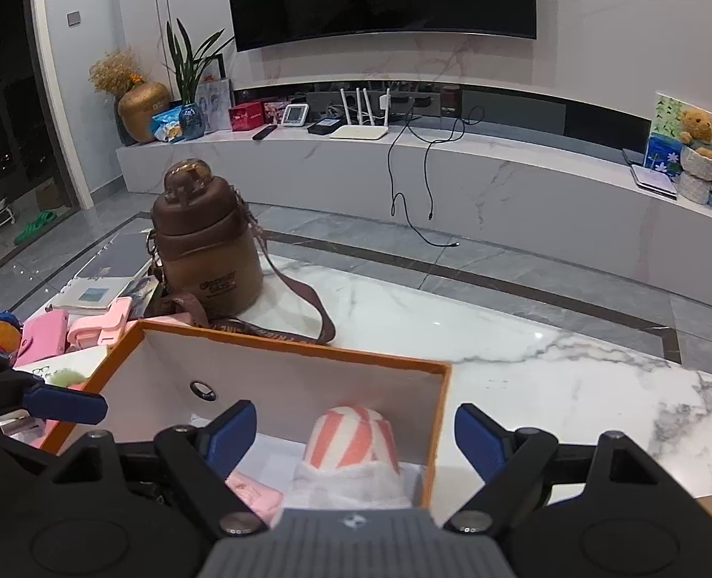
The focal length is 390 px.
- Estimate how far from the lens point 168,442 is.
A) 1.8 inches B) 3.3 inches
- B
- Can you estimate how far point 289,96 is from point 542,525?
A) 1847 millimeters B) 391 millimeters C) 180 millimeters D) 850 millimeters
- A
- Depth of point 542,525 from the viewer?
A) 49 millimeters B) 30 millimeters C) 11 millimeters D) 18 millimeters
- A
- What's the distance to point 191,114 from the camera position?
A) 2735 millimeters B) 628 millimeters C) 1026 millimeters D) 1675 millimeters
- D
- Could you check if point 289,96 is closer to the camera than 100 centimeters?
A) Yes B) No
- B
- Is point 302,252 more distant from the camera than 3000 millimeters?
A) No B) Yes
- A
